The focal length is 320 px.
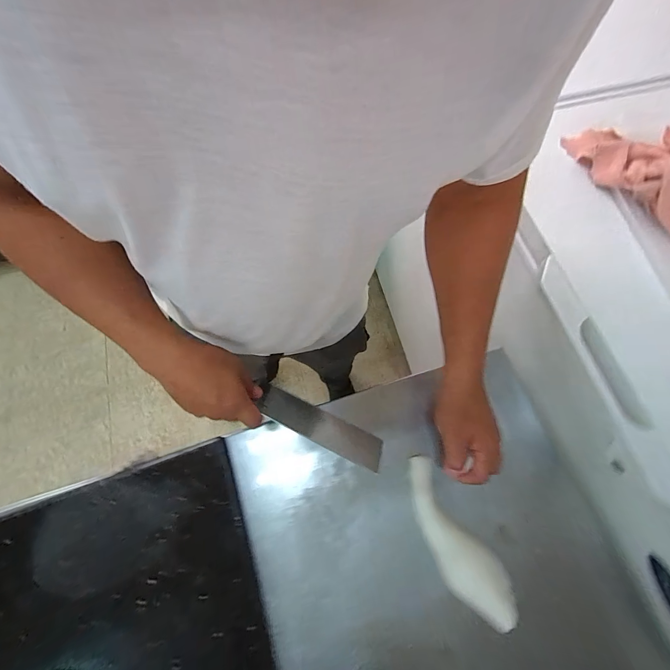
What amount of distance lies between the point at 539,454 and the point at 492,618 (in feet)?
0.828

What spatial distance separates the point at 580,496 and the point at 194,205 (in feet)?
1.967

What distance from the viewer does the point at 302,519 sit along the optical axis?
438 mm

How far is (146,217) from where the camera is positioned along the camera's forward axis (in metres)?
0.195

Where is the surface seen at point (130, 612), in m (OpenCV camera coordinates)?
(-0.243, 0.329, 0.378)

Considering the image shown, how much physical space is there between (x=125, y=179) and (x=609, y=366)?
491 mm

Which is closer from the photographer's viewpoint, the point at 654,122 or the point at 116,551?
the point at 116,551

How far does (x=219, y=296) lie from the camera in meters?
0.274

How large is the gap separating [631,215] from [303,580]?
64.2 cm

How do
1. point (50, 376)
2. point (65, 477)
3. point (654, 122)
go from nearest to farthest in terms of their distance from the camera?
point (654, 122) < point (65, 477) < point (50, 376)

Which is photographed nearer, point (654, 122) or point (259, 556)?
point (259, 556)

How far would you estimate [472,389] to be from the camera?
37.9 centimetres

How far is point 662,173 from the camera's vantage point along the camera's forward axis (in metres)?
0.397

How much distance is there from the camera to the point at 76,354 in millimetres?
1433

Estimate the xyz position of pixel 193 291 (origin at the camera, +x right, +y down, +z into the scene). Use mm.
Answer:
(-119, -37, 266)

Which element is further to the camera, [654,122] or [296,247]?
[654,122]

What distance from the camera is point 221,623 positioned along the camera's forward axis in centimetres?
37.6

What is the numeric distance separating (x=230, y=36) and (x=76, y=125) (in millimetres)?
84

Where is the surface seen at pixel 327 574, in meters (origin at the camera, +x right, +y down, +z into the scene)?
(-0.010, 0.308, 0.411)

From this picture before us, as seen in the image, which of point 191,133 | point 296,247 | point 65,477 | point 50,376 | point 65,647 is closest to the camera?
point 191,133

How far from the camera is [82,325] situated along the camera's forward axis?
1470mm

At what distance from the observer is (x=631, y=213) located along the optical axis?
42.2cm

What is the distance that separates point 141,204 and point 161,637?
1.553ft
